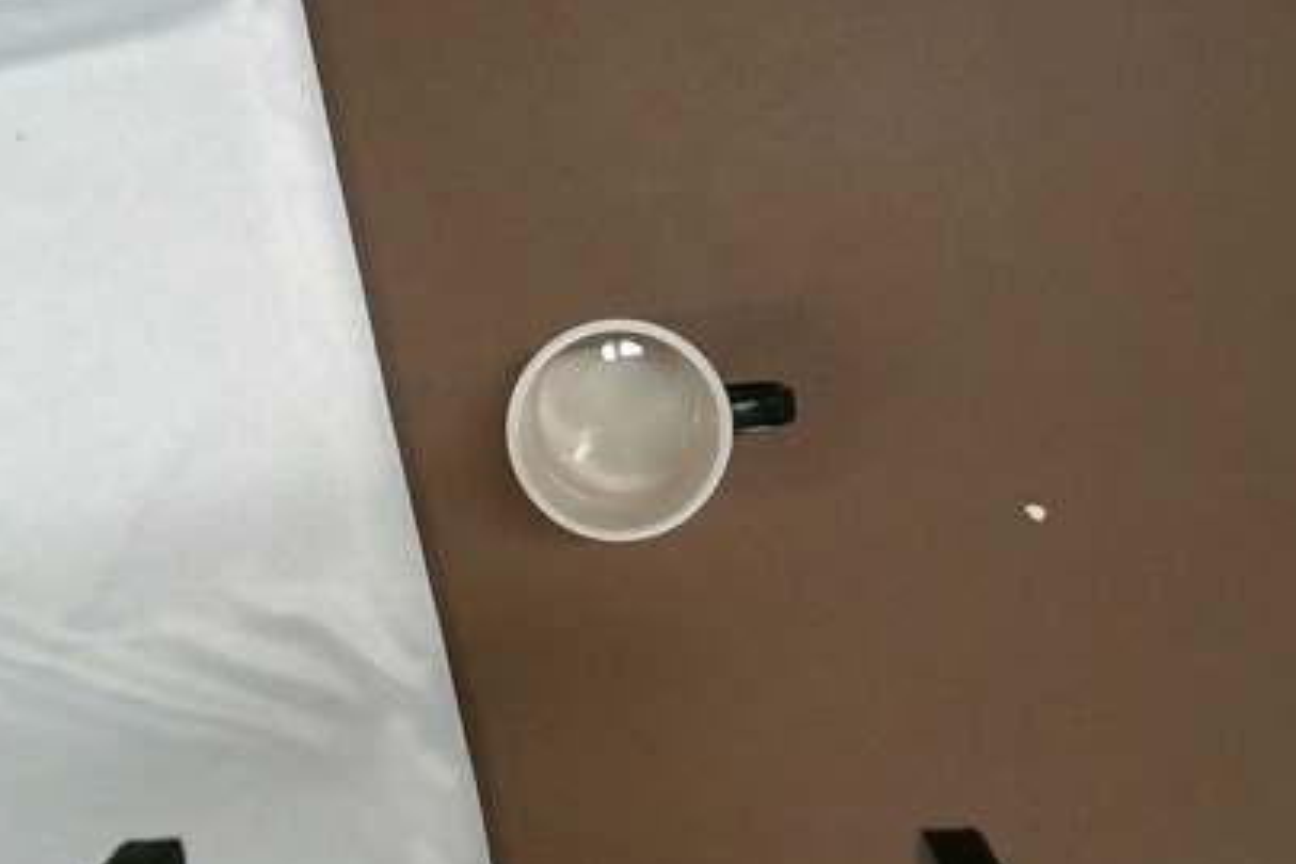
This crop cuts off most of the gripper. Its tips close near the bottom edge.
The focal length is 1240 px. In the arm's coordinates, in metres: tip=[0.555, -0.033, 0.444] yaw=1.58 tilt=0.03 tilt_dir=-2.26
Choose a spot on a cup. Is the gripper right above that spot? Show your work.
Cup: at (619, 430)
Going straight down, the gripper lands at: (630, 438)
Gap right in the picture: about -0.005 m
Gap up in the picture: about 0.004 m
Picture right, in the arm's axes = (cos(yaw), sin(yaw)) = (cos(1.58), sin(1.58)) = (-0.009, 1.000)
Picture up, in the arm's axes = (-sin(yaw), cos(yaw)) = (-1.000, -0.009)
Move = gap right * picture right + gap up * picture up = -0.005 * (-0.009, 1.000) + 0.004 * (-1.000, -0.009) = (-0.004, -0.005) m
Target = tip + move = (0.555, -0.033) + (-0.004, -0.005) = (0.551, -0.038) m
Length of the move = sqrt((-0.004)^2 + (-0.005)^2) = 0.006 m
Lined up (within 0.02 m)? 0.006 < 0.02, so yes
